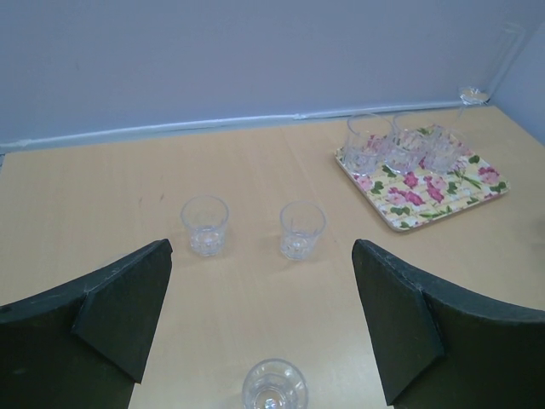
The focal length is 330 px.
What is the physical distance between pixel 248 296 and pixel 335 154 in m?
0.34

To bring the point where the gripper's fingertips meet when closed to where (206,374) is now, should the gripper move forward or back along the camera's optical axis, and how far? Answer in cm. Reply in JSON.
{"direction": "forward", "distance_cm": 23.5}

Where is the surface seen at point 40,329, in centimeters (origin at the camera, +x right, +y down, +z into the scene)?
(-4.9, 2.5, 6.8)

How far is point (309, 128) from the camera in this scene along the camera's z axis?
712 mm

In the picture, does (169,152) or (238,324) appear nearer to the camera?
(238,324)

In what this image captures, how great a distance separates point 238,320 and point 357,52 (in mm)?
567

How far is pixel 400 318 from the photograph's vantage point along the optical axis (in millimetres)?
96

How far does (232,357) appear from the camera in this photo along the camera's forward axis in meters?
0.40

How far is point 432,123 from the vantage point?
0.78 m

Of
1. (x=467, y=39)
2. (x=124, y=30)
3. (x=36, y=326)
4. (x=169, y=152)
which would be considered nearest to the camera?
(x=36, y=326)

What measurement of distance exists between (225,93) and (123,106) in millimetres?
193

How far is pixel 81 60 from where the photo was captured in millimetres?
539

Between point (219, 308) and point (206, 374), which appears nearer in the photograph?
point (206, 374)

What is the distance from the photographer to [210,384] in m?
0.38

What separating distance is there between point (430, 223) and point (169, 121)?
0.53m

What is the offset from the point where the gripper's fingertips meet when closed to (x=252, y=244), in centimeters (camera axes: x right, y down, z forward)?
(-2.8, 3.6, 35.8)

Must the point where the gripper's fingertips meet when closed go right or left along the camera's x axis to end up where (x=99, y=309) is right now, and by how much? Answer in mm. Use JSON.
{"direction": "left", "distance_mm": 42}

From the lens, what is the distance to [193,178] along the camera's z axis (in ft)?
1.92

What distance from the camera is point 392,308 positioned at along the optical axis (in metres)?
0.10

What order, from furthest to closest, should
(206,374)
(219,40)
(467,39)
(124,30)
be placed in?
(467,39) > (219,40) > (124,30) > (206,374)

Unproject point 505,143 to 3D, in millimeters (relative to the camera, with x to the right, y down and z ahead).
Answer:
(527, -150, 753)

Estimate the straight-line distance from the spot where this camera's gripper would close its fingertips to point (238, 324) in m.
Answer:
0.31

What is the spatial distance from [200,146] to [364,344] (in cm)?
44.7

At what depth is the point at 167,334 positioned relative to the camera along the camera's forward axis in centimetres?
40.9

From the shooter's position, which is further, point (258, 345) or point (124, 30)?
point (124, 30)

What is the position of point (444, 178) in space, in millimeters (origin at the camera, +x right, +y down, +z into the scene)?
(331, -60, 645)

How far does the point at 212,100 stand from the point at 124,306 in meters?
0.62
